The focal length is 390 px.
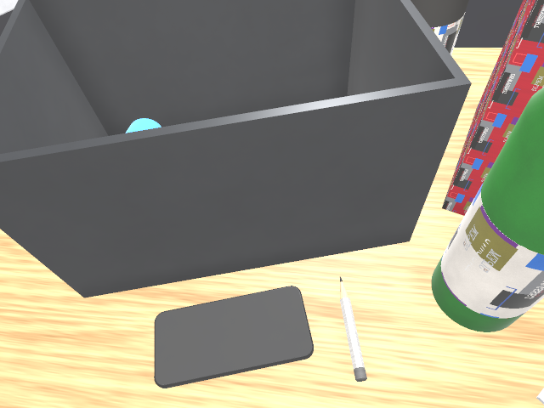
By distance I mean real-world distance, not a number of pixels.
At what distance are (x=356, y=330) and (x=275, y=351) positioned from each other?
84 millimetres

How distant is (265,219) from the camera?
1.224ft

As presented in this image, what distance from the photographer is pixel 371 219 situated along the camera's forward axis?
1.316 ft

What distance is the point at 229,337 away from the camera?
1.302 feet

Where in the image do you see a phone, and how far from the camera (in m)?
(230, 337), 0.397 m

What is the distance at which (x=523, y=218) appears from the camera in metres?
0.254

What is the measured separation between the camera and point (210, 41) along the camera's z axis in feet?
1.600

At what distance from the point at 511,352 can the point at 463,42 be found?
6.124 feet

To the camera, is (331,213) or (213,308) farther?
(213,308)

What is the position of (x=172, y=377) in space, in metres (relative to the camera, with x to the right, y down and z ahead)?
(-0.096, 0.169, 0.378)

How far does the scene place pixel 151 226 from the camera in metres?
0.355

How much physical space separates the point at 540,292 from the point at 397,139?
0.542 ft

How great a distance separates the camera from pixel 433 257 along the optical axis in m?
0.438

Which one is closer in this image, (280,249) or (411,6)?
(411,6)

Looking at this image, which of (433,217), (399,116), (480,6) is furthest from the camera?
(480,6)

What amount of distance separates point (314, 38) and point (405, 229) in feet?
0.889

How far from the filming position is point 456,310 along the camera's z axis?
379 millimetres

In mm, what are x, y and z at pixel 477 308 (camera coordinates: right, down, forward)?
(187, 95, 354)

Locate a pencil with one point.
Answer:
(352, 335)
